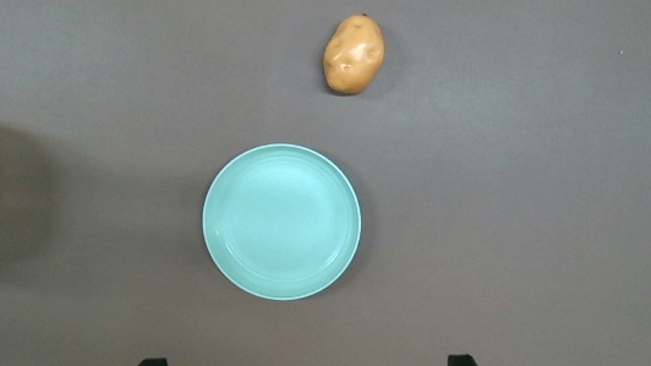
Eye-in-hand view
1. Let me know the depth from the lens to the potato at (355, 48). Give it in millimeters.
533 mm
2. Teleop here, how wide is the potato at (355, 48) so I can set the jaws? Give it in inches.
2.6 in
